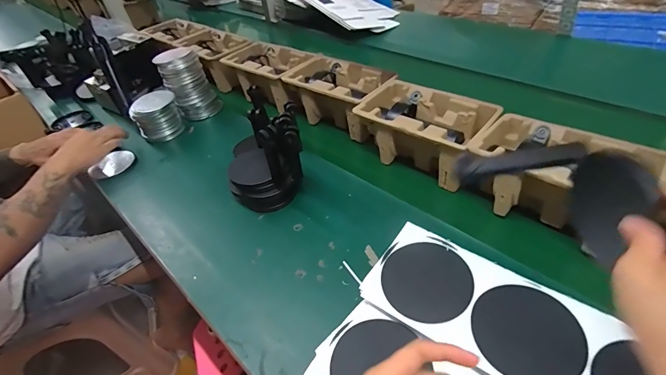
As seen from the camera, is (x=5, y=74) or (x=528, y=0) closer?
(x=5, y=74)

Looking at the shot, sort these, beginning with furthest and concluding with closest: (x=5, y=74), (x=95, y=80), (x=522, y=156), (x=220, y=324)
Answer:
(x=5, y=74) > (x=95, y=80) > (x=220, y=324) > (x=522, y=156)

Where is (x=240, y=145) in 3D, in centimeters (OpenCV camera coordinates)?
(-20.7, -9.4, 78.0)

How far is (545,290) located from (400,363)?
0.196 m

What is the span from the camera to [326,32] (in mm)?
1310

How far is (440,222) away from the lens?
22.35 inches

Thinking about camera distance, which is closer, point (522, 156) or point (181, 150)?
point (522, 156)

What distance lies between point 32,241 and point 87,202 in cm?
52.5

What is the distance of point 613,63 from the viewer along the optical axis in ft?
3.144

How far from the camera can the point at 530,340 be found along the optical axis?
32.1 centimetres

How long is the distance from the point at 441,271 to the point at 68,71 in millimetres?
1310

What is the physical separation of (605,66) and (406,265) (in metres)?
0.987

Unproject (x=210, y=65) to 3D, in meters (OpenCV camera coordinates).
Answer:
(-0.335, -0.334, 0.957)

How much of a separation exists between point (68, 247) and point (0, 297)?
5.80 inches

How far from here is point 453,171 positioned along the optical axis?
0.596 m

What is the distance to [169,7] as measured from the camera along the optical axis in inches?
77.88

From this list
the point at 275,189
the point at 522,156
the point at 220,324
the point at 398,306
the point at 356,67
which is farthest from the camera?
the point at 356,67

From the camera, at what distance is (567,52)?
103.9 centimetres

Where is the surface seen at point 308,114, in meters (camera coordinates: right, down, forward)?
(-0.056, -0.169, 0.806)

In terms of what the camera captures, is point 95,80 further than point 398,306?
Yes

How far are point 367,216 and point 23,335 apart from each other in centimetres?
81.3

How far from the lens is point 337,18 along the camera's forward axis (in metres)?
1.205

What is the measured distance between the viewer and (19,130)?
3.360 ft
